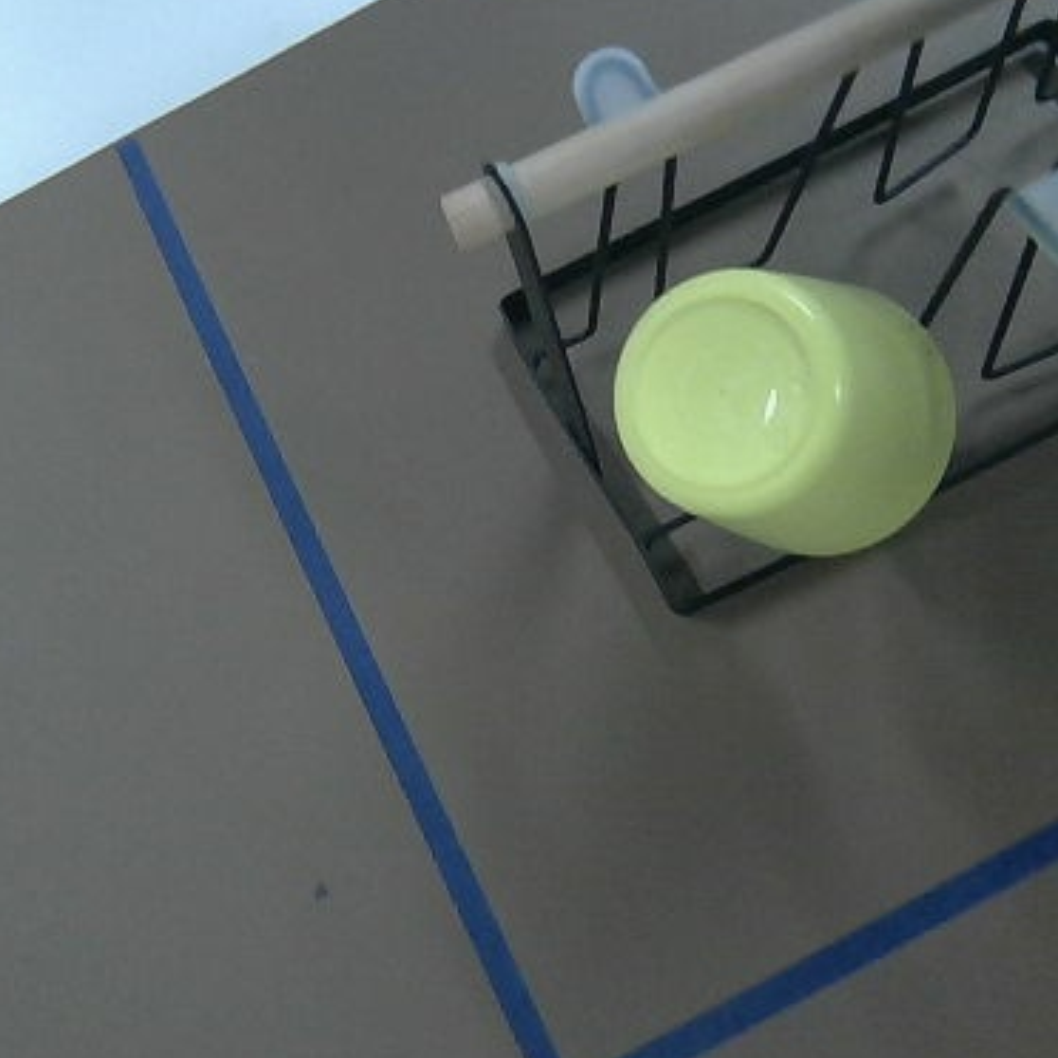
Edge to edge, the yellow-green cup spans 6.6 centimeters.
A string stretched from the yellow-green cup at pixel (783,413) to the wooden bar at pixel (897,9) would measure 9.8 centimeters.
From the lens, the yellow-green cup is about 30.1 centimeters away.
